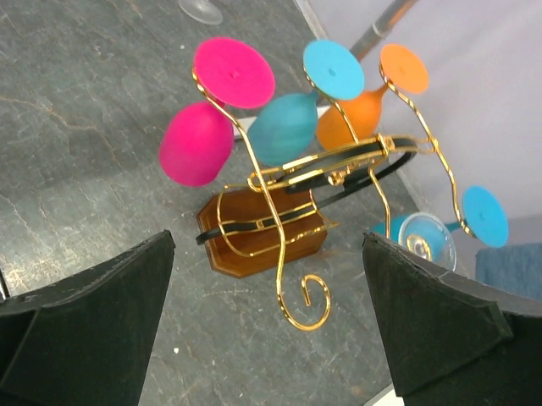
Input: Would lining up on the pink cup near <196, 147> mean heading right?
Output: No.
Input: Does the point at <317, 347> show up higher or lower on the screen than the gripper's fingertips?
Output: The point at <317, 347> is lower in the frame.
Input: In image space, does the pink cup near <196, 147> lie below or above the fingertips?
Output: The pink cup near <196, 147> appears above the fingertips in the picture.
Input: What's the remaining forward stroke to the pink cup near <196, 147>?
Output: Something like 18.8 cm.
